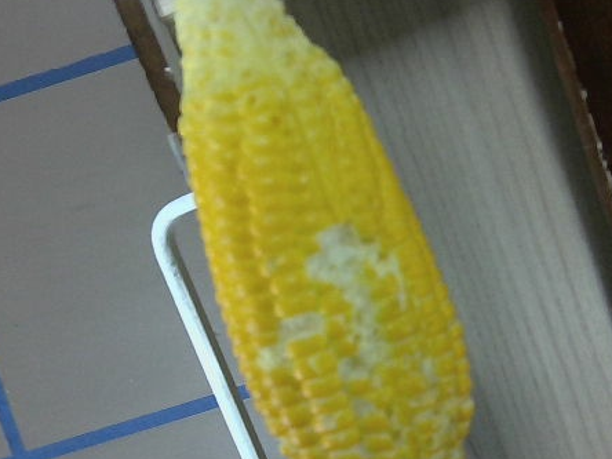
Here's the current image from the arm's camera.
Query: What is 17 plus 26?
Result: 43
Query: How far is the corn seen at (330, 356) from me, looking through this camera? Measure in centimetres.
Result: 12.0 centimeters
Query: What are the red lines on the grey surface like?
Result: The lines on the grey surface are blue, not red, and they are straight.
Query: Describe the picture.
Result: A yellow ear of corn with some pale patches is seen close up, with a white bar handle, a wood-grain surface and a grey surface with blue lines behind it.
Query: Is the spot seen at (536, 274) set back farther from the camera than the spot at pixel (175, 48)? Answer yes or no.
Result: Yes
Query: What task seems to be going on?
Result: Possibly handling food near a drawer
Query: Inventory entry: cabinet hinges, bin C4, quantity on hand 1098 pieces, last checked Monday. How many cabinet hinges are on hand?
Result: There are 1098 pieces on hand.
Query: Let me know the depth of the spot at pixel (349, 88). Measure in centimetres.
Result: 13.6 centimeters
